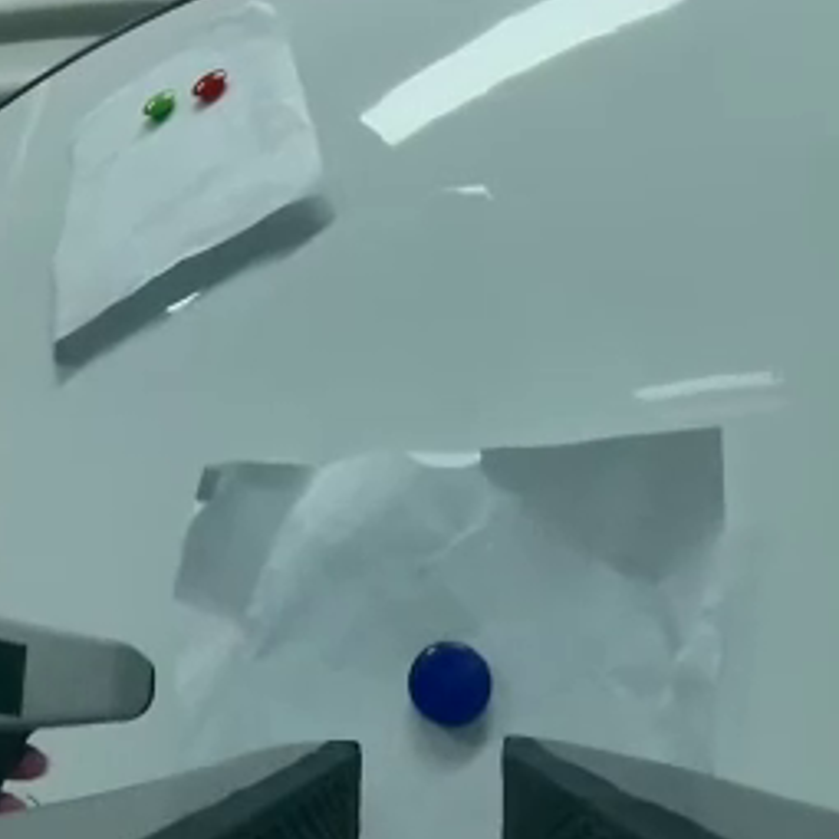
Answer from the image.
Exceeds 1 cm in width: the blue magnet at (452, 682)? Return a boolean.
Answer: true
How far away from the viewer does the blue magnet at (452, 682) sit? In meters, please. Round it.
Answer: The blue magnet at (452, 682) sits about 0.17 m away.
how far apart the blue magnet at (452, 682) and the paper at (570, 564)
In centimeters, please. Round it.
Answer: It comes to 6 cm.
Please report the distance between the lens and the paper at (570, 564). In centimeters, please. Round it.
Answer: The paper at (570, 564) sits about 17 cm away.
